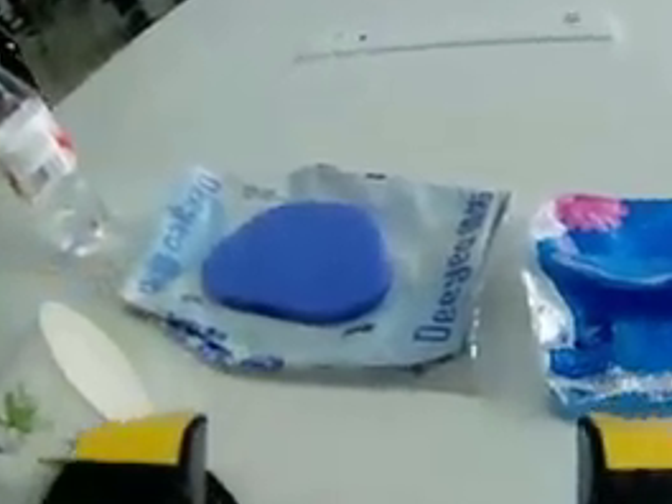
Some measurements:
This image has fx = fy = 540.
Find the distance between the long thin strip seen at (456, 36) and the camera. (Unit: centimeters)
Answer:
42.9 cm
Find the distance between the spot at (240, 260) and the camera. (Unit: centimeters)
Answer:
29.4 cm
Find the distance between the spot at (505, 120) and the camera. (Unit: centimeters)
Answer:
32.4 cm
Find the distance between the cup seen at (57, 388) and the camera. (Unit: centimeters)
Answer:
20.5 cm
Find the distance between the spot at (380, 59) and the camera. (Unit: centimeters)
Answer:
44.6 cm
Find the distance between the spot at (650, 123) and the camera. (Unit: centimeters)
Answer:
27.6 cm
